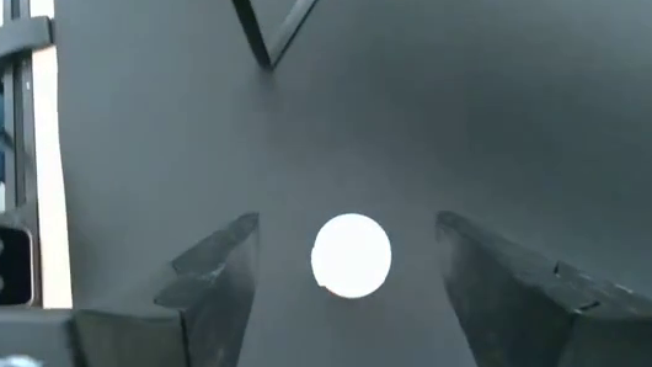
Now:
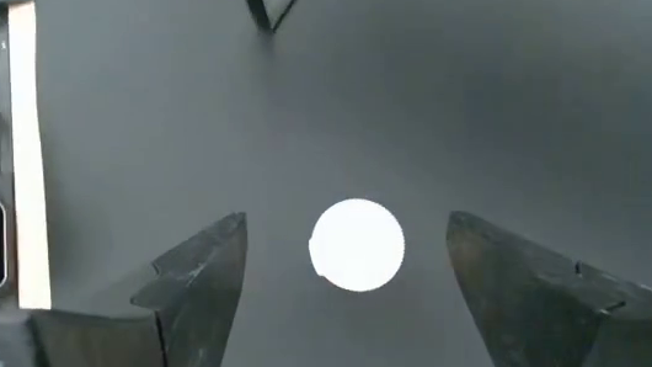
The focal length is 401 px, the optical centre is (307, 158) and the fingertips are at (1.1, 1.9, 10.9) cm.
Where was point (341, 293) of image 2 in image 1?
[339, 300]
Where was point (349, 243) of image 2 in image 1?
[345, 251]
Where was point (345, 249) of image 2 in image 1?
[341, 260]
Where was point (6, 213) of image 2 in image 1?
[32, 238]
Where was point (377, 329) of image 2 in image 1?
[371, 333]
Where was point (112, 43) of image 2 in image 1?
[128, 82]
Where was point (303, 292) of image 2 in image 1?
[306, 300]
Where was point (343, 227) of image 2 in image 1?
[339, 242]
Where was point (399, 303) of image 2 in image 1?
[390, 308]
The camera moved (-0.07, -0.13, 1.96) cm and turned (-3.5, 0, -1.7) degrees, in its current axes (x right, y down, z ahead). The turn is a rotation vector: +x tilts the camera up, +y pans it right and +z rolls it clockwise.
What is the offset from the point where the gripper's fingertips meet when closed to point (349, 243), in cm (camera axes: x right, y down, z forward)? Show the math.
Match in image 1: (345, 251)
Lens distortion: small
Corrected for the turn = (345, 251) rotated by (3.5, 0, 1.7) degrees = (342, 227)
Shift in y = 227 − 243 = -16 px
Pixels from centre = 227 − 158 = 69 px
Depth = (focal length × move down − pixels from centre × move ahead) / shift = (401 × (-0.13) − 69 × 1.96) / (-16) = (-52.13 − 135.24) / (-16) = -187.37 / (-16) = 11.7 cm
Right of the camera = (x − centre x) × depth / focal length = (349 − 307) × 11.7 / 401 = 1.2 cm
Down from the camera = (y − centre y) × depth / focal length = (243 − 158) × 11.7 / 401 = 2.5 cm
From the fingertips = (right, down, depth) − fingertips = (1.2, 2.5, 11.7) − (1.1, 1.9, 10.9) = (0.1, 0.6, 0.8) cm
Is that point where the fingertips would close? maybe
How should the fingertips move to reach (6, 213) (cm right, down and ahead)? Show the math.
Match in image 1: (32, 238)
Lens distortion: small
Corrected for the turn = (32, 238) rotated by (3.5, 0, 1.7) degrees = (33, 205)
Shift in x = 33 − 6 = 27 px
Pixels from centre = 33 − 307 = -274 px
Depth = (focal length × move right − pixels from centre × move ahead) / shift = (401 × (-0.07) − (-274) × 1.96) / 27 = (-28.07 − (-537.04)) / 27 = 508.97 / 27 = 18.9 cm
Right of the camera ≈ -14.4 cm
Down from the camera ≈ 2.6 cm
From the fingertips = (right, down, depth) − fingertips = (-14.4, 2.6, 18.9) − (1.1, 1.9, 10.9) = (-15.5, 0.7, 8.0) cm
Is that point where the fingertips would close? no
